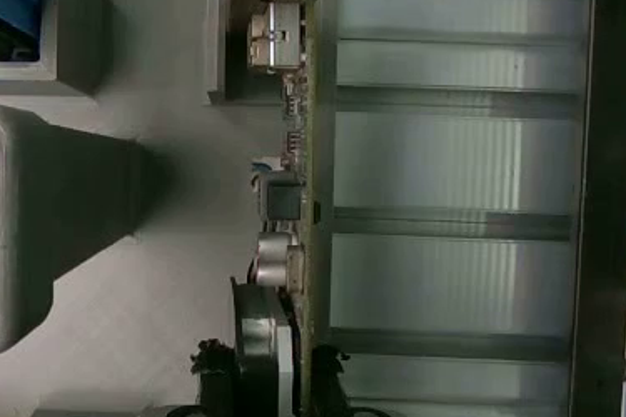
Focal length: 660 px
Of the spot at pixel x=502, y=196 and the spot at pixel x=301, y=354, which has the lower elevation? the spot at pixel x=502, y=196
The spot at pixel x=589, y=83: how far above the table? 1.7 centimeters
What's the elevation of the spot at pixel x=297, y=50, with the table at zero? 7.6 centimeters
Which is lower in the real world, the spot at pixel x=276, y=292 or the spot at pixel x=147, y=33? the spot at pixel x=147, y=33
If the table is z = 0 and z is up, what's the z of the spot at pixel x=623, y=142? 1.7 centimeters
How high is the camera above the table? 21.4 centimeters
